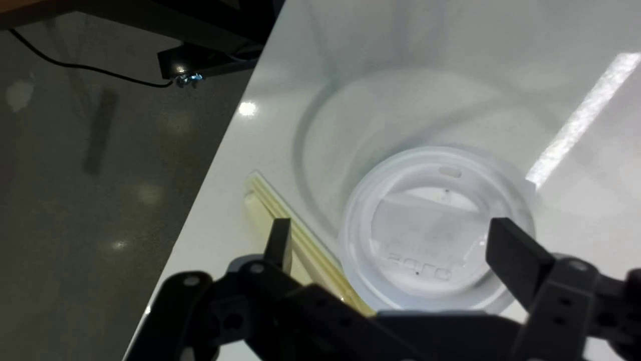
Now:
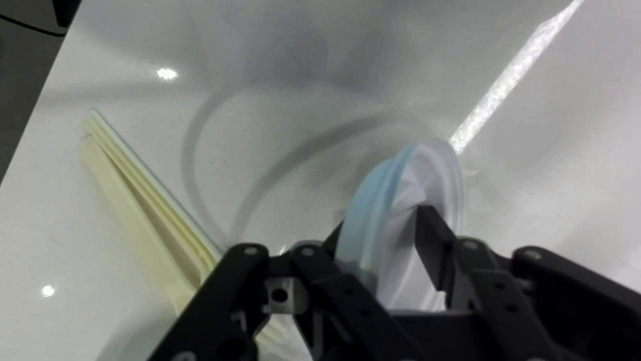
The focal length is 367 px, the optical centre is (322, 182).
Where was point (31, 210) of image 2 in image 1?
[202, 255]
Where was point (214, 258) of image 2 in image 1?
[359, 297]
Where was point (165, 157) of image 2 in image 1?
[314, 208]
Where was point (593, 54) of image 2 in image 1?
out of view
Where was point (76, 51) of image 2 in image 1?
[242, 124]
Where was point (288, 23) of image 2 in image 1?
[426, 85]
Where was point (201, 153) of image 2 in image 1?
[346, 203]
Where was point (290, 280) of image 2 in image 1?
on the gripper
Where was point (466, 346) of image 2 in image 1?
on the gripper
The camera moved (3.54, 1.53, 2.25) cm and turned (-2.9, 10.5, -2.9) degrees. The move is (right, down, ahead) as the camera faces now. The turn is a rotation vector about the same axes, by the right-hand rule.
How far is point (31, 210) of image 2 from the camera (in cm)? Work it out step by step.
In image 1: (202, 255)
Lens distortion: small
With the camera's turn undone = (202, 255) rotated by (2.9, -10.5, 2.9) degrees = (120, 233)
Shift in x = 120 - 31 = 89 px
Pixels from centre = 120 - 322 = -202 px
Depth = (focal length * move right - pixels from centre * move ahead) / shift = (367 * 3.54 - (-202) * 2.25) / 89 = (1299.18 - (-454.5)) / 89 = 1753.68 / 89 = 19.7 cm
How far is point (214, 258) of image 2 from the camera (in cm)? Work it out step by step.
In image 1: (359, 297)
Lens distortion: small
With the camera's turn undone = (359, 297) rotated by (2.9, -10.5, 2.9) degrees = (286, 277)
Shift in x = 286 - 214 = 72 px
Pixels from centre = 286 - 322 = -36 px
Depth = (focal length * move right - pixels from centre * move ahead) / shift = (367 * 3.54 - (-36) * 2.25) / 72 = (1299.18 - (-81)) / 72 = 1380.18 / 72 = 19.2 cm
